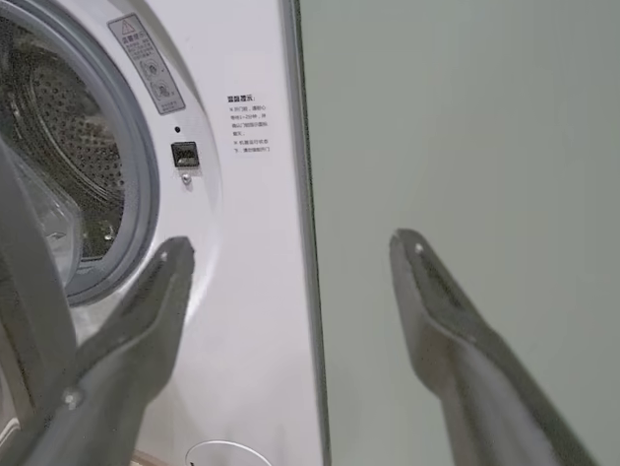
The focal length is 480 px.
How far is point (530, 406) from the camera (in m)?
0.063
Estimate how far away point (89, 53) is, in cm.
39.1
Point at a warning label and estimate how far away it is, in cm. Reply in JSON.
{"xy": [127, 28], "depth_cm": 37.9}
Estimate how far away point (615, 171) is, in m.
0.352
